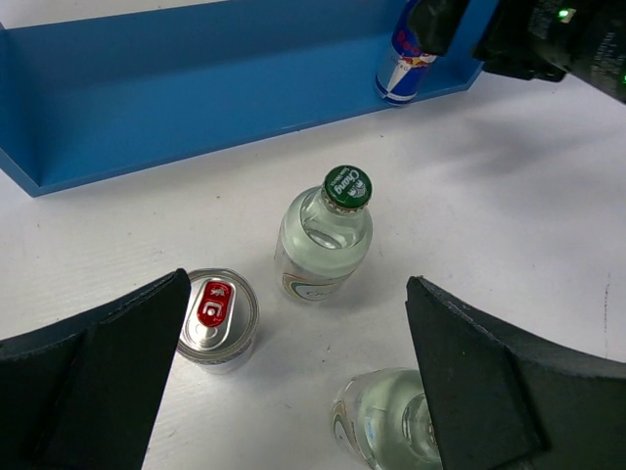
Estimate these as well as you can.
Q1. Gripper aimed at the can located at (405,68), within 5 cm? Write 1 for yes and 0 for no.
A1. 0

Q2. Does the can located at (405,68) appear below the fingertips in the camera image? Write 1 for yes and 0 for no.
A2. 0

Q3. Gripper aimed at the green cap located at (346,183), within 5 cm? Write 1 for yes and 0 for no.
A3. 1

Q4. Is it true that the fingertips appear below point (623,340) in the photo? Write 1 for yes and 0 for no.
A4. 0

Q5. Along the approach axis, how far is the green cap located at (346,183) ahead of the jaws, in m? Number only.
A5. 0.076

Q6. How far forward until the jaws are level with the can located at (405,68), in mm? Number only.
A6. 307

